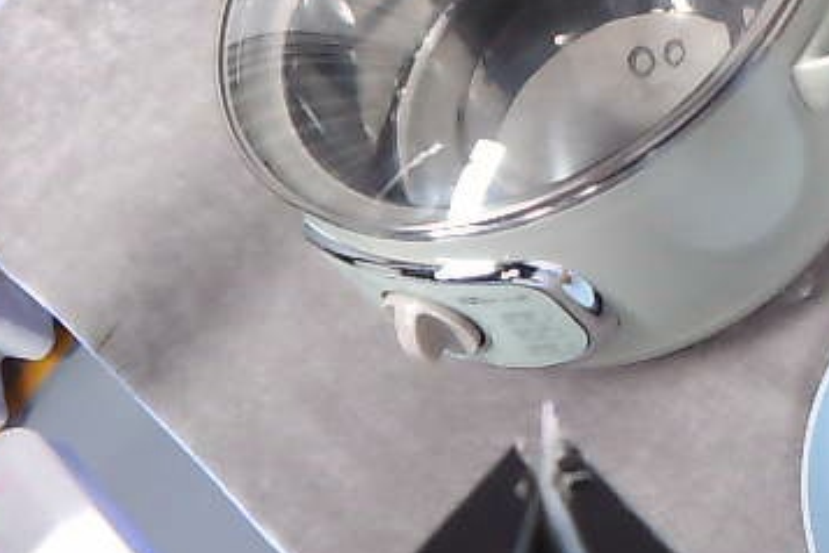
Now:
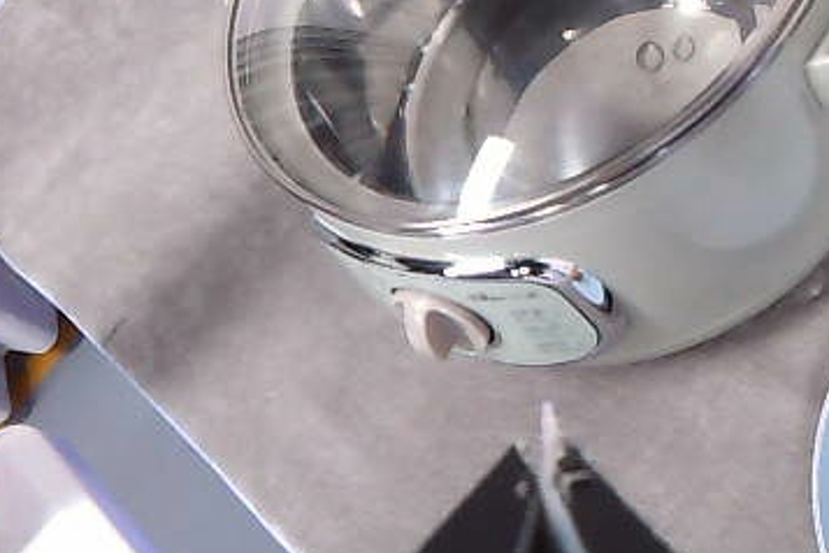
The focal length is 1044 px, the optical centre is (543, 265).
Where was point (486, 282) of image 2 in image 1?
[476, 285]
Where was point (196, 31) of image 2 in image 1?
[189, 37]
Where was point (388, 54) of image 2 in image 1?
[381, 59]
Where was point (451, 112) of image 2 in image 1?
[443, 116]
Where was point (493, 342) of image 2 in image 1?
[483, 345]
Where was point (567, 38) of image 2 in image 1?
[559, 42]
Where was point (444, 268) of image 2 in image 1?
[435, 271]
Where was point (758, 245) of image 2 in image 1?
[746, 247]
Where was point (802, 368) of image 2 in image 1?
[791, 369]
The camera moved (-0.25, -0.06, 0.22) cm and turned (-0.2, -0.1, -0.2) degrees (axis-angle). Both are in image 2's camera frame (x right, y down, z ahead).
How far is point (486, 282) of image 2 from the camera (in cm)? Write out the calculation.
In image 1: (476, 285)
Lens distortion: small
Without the rotation = (476, 285) rotated by (0.2, 0.1, 0.2) degrees = (478, 281)
Shift in x = 478 − 486 = -8 px, too small to triangulate
Estimated depth ≈ 34.5 cm
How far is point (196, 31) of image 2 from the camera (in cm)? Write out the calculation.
In image 1: (189, 37)
Lens distortion: small
Without the rotation = (189, 37) rotated by (0.2, 0.1, 0.2) degrees = (192, 32)
Shift in x = 192 − 196 = -4 px, too small to triangulate
Estimated depth ≈ 66.4 cm
